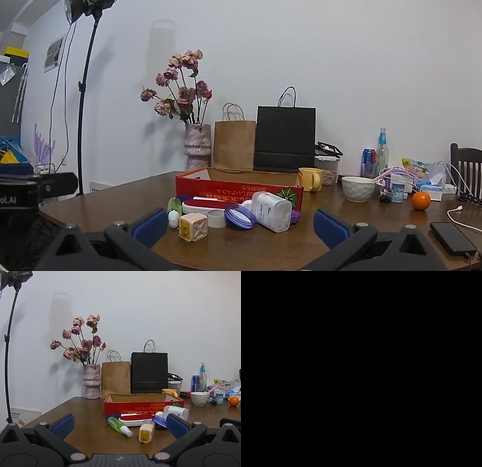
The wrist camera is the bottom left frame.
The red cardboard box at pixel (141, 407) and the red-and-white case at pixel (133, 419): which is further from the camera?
The red cardboard box is further away.
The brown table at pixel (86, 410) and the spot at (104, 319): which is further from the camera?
The spot at (104, 319) is further away.
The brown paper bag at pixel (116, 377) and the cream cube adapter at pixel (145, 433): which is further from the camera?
The brown paper bag is further away.
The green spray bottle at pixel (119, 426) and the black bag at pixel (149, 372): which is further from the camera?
The black bag is further away.
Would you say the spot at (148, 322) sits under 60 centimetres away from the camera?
nope
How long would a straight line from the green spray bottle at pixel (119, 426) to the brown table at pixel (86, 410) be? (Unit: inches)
They're about 11.9 inches apart.
